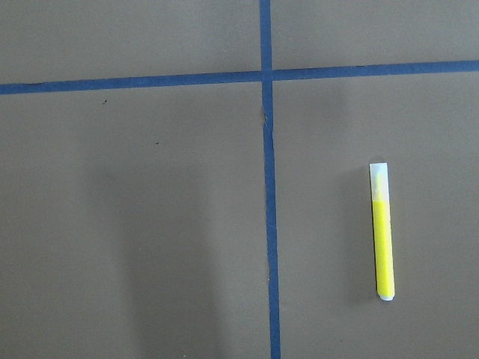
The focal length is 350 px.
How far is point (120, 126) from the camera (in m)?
0.34
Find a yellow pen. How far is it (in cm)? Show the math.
Position in the image: (378, 170)
Opposite edges: (378, 163), (386, 300)
Size in pixels = sqrt((386 - 378)^2 + (300 - 163)^2) = 137 px
True size ≈ 13.4 cm
Distance from the camera = focal length * true size / size in pixels = 350 * 13.4 / 137 = 34.2 cm
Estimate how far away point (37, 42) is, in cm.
33.8
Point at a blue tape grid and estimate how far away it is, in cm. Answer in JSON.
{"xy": [268, 75], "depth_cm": 33.3}
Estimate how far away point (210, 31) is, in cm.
33.2
